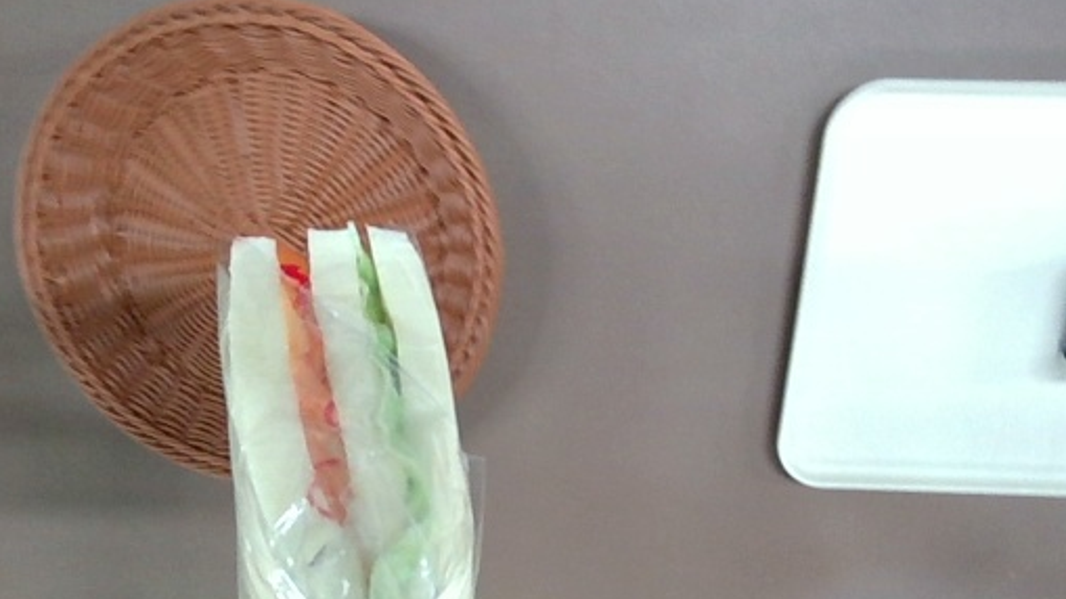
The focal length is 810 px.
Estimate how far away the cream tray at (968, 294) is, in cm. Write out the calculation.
Actual span ≈ 27.5 cm
Edges: (955, 492), (962, 82)
Span in pixels = √((962 - 955)² + (492 - 82)²) = 410 px
Distance from the camera = focal length · actual span / span in pixels = 810 · 27.5 / 410 = 54.3 cm
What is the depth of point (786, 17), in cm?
47.5
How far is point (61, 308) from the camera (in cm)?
50.4
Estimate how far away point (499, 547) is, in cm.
60.7
